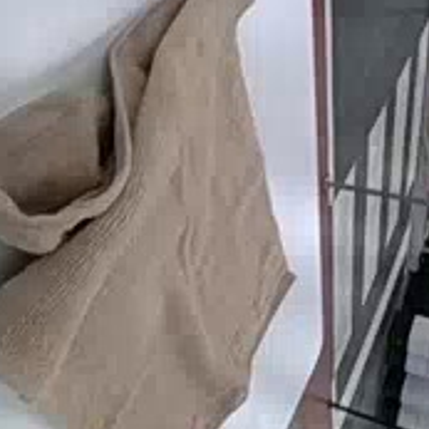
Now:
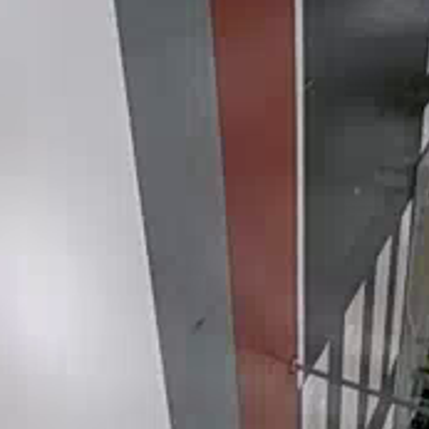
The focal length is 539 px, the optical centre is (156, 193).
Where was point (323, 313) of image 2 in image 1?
[350, 134]
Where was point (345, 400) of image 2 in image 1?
[369, 221]
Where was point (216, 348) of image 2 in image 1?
hidden
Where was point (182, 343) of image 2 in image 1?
hidden
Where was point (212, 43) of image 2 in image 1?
out of view
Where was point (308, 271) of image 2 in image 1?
[336, 91]
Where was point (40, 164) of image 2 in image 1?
out of view
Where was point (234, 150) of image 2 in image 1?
out of view
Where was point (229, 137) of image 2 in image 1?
out of view
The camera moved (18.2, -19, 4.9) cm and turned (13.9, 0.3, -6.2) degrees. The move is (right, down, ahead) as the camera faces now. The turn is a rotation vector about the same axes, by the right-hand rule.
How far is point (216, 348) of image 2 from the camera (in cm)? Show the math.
In image 1: hidden, so can't triangulate
Depth by eye: about 255.3 cm
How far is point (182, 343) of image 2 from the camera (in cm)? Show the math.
In image 1: hidden, so can't triangulate
Depth by eye: about 227.7 cm
